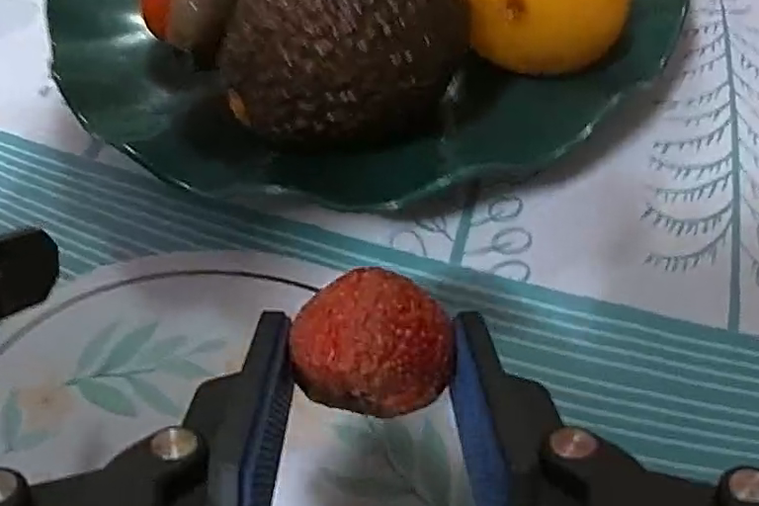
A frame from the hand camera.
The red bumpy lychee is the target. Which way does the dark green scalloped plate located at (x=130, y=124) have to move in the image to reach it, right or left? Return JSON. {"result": "right"}
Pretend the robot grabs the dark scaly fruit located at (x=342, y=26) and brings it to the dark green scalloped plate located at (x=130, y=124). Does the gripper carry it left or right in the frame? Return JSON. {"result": "left"}
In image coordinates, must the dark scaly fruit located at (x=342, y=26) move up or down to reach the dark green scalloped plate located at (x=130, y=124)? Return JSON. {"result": "down"}
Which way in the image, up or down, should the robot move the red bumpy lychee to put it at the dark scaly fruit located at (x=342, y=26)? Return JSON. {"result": "up"}
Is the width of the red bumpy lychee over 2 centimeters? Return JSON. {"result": true}
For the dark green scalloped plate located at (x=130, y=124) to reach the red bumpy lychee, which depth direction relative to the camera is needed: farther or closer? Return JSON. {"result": "closer"}
